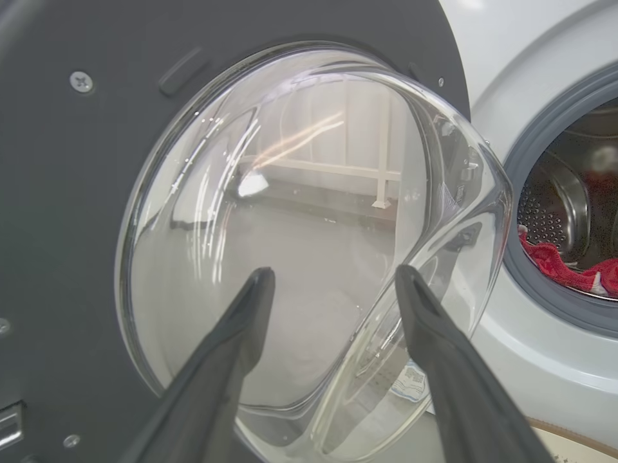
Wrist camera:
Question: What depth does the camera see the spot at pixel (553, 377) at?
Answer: About 41.9 centimetres

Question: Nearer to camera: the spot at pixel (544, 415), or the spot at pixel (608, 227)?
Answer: The spot at pixel (544, 415)

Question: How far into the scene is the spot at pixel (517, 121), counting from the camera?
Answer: About 34.4 centimetres

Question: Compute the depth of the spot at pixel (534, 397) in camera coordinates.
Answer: About 44.8 centimetres

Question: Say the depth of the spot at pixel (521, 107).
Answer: About 33.5 centimetres

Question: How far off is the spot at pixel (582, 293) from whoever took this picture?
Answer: About 41.1 centimetres

